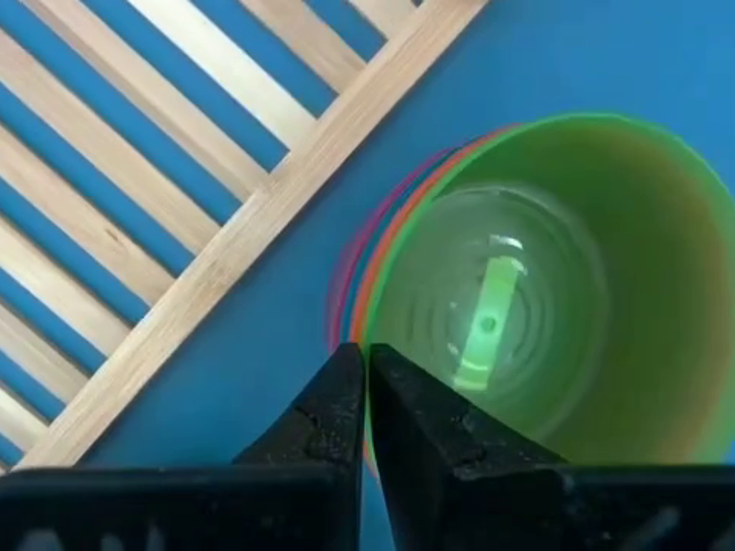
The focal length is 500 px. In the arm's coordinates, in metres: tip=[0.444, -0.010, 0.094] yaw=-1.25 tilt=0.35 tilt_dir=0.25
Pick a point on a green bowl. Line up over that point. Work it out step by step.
Green bowl: pixel (565, 293)
Spot straight below the gripper: (340, 326)
Offset right in the picture ≈ 0.071 m
Offset up in the picture ≈ 0.014 m
Picture right, in the arm's axes = (cos(yaw), sin(yaw)) = (cos(-1.25), sin(-1.25)) = (0.315, -0.949)
Picture up, in the arm's axes = (-sin(yaw), cos(yaw)) = (0.949, 0.315)
Move = offset right × picture right + offset up × picture up = 0.071 × (0.315, -0.949) + 0.014 × (0.949, 0.315) = (0.036, -0.063) m
New position = tip + move = (0.444, -0.010) + (0.036, -0.063) = (0.480, -0.073) m
Distance to move = √(0.036² + (-0.063)²) = 0.073 m
Already lined up (within 0.02 m)? 0.073 ≥ 0.02, so no
